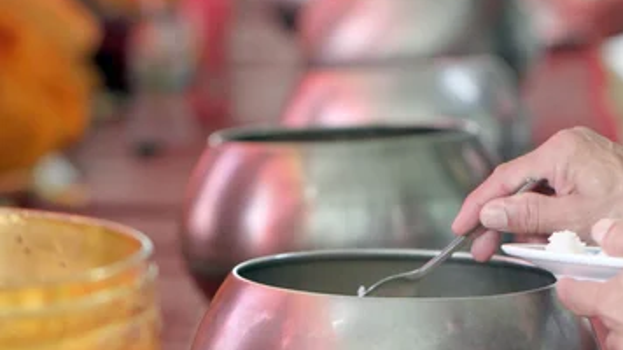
The distance from the camera to the small white plate seen at (x=569, y=261) is 160cm.
Judging by eye, the spoon is 171cm from the camera.
The 3D distance between the spoon seen at (x=429, y=265) and the small white plate seen at (x=569, y=261) comes to 13cm.
